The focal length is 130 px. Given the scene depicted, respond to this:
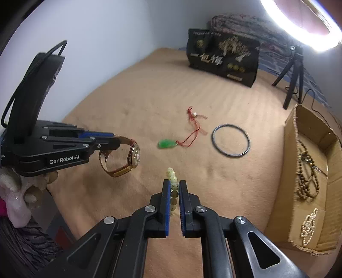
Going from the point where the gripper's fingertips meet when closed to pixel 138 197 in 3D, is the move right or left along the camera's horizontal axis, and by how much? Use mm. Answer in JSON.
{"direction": "left", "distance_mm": 50}

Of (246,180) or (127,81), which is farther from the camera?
(127,81)

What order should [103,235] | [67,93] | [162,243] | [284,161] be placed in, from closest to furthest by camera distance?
1. [103,235]
2. [162,243]
3. [284,161]
4. [67,93]

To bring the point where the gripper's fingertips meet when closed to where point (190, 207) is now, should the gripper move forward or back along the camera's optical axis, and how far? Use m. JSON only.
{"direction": "back", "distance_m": 0.055}

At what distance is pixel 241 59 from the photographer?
0.879 feet

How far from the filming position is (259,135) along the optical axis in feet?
0.691

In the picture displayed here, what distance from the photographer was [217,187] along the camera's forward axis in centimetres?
17.2

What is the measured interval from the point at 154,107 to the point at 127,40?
408 mm

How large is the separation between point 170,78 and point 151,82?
57 mm

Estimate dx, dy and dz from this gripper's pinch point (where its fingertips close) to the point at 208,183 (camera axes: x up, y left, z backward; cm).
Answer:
(-1.3, -5.1, -4.8)

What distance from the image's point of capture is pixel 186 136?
228mm

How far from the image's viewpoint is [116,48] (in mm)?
379

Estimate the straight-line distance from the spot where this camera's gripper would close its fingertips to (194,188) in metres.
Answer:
0.060

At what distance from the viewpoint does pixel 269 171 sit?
17.0 centimetres

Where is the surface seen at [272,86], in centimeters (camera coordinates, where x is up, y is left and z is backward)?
(21.3, -34.5, -31.3)

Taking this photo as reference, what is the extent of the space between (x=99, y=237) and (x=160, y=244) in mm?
125

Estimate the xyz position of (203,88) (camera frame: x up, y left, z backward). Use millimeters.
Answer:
(158, -81, -310)

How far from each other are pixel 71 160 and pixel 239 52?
42.7 centimetres

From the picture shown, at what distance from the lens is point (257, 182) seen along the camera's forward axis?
16.5 cm

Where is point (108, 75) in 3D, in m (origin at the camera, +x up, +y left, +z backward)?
(0.294, 0.258, -0.425)

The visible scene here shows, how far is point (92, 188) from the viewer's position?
0.633 feet

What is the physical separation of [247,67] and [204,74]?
5.52 inches

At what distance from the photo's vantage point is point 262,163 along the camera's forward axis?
0.587 ft

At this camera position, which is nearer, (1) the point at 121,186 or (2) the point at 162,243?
(2) the point at 162,243

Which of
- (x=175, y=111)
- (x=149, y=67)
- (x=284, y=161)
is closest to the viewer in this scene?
(x=284, y=161)

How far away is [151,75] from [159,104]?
0.178 m

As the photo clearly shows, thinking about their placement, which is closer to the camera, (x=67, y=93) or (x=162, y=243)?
(x=162, y=243)
